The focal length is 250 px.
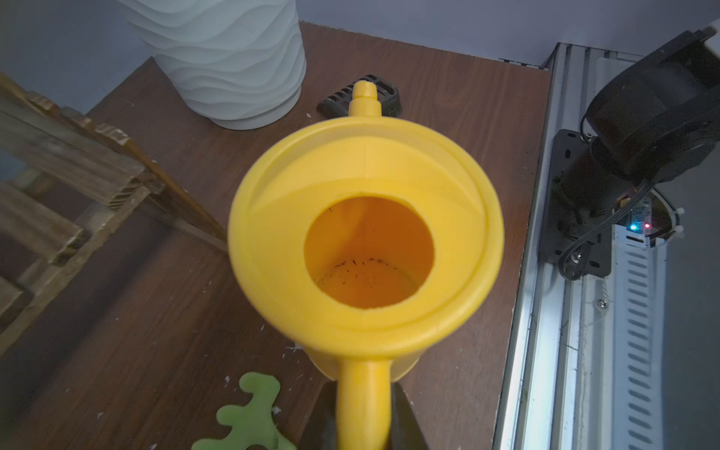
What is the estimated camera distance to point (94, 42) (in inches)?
16.58

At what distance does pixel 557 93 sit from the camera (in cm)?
40.7

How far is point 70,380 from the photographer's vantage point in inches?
10.44

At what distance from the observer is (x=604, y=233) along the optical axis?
293 mm

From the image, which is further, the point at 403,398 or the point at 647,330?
the point at 647,330

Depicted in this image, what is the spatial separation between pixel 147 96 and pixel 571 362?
2.365 ft

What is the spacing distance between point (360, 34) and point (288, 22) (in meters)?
0.25

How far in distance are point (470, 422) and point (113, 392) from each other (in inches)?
14.09

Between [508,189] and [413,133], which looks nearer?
[413,133]

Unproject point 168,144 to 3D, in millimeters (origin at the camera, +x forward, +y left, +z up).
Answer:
(401, 305, 134)

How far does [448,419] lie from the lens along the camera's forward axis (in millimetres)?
236

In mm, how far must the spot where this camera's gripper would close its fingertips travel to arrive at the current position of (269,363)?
210

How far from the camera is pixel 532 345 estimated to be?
26.1cm

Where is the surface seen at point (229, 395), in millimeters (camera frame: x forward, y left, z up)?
(252, 131, -151)

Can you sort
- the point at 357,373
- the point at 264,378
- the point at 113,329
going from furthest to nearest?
the point at 113,329, the point at 264,378, the point at 357,373

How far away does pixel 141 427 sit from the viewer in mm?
243

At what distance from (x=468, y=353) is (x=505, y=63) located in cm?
46.8

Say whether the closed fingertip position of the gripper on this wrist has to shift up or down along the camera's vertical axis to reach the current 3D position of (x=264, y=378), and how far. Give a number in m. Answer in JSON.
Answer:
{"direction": "down", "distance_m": 0.083}

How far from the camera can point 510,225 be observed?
0.32 m

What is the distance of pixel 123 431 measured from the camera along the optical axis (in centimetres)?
24.2

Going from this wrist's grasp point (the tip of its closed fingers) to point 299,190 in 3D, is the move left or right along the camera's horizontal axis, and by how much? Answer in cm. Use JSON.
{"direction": "left", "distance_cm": 2.3}

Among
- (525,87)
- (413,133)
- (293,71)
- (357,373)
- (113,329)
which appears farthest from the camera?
(525,87)

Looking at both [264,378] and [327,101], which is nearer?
[264,378]

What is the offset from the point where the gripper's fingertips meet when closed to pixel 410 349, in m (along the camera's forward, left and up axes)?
(-0.021, -0.015, 0.019)

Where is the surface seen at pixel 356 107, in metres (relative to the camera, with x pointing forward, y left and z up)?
(0.115, 0.002, 0.054)

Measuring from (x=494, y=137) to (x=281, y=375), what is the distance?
16.13 inches

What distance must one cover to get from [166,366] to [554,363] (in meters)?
0.40
